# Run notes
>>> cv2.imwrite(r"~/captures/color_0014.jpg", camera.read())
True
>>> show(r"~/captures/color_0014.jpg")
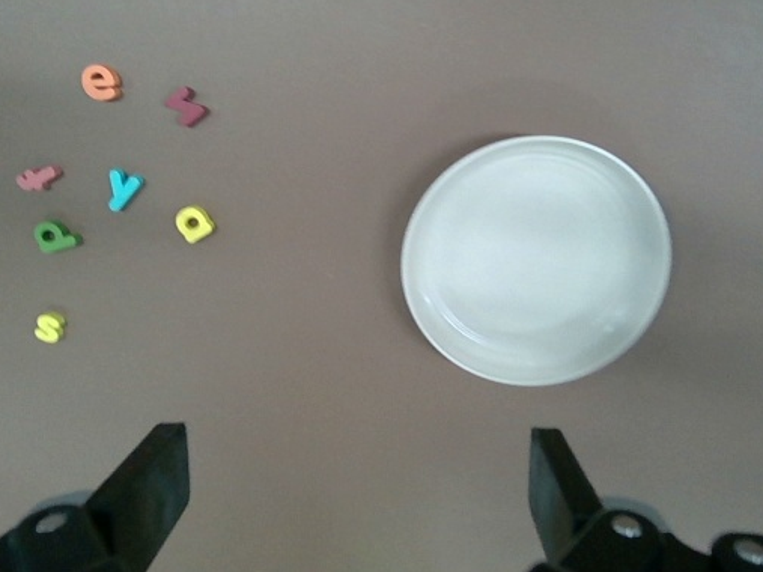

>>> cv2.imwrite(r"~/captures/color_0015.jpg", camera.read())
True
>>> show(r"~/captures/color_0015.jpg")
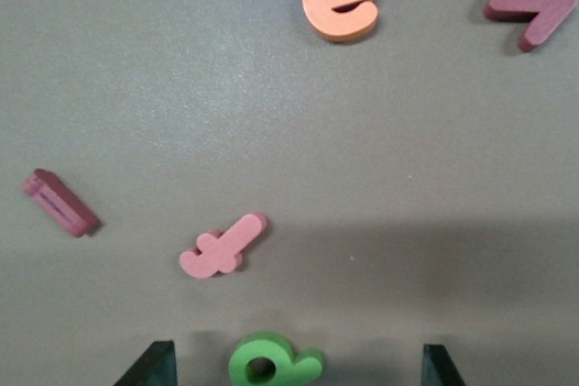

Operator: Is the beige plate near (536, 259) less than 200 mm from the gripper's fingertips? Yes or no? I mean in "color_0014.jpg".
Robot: No
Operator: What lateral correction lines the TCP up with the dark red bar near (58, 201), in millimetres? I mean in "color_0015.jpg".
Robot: 89 mm to the left
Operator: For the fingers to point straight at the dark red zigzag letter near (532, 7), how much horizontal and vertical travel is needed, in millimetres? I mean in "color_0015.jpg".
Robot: 79 mm to the right; 127 mm up
